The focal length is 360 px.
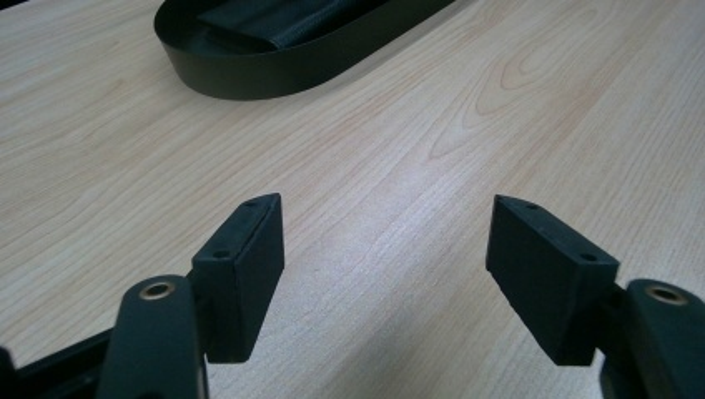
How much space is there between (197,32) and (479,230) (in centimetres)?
26.4

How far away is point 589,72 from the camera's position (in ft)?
0.732

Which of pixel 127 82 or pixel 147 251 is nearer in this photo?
pixel 147 251

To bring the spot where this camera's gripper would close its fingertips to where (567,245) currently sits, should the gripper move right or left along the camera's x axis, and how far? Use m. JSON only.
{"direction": "right", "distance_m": 0.035}

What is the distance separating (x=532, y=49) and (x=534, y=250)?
0.216 m

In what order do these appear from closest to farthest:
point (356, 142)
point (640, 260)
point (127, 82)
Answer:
point (640, 260)
point (356, 142)
point (127, 82)

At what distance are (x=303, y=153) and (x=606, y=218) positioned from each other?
149mm

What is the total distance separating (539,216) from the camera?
8.6cm

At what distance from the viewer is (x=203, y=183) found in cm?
19.1

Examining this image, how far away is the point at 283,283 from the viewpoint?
0.152m

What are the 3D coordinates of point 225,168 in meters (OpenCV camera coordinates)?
(-0.070, -0.017, 0.197)

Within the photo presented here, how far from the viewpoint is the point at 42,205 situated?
0.626 ft

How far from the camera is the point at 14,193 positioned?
0.198 meters

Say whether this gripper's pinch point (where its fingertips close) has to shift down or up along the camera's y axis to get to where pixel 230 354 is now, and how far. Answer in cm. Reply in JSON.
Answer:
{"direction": "down", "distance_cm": 2.4}

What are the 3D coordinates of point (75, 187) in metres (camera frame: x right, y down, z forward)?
(-0.153, -0.007, 0.198)

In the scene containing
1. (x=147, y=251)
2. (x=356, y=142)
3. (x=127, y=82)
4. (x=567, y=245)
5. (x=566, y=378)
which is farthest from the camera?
(x=127, y=82)

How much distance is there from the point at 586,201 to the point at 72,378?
0.617 ft

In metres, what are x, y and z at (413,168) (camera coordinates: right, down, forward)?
(0.031, -0.016, 0.186)

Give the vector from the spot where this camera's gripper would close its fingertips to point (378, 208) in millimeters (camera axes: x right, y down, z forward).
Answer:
(3, -3, 59)

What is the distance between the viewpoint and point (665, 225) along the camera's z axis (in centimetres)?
15.4

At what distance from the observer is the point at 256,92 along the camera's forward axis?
229mm

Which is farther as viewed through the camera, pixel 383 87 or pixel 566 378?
pixel 383 87

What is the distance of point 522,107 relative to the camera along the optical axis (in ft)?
0.683

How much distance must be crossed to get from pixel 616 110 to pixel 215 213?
224mm

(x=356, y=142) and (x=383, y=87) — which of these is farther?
(x=383, y=87)

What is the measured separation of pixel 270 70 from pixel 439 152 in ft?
0.374

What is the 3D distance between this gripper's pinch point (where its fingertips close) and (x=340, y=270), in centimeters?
4.9
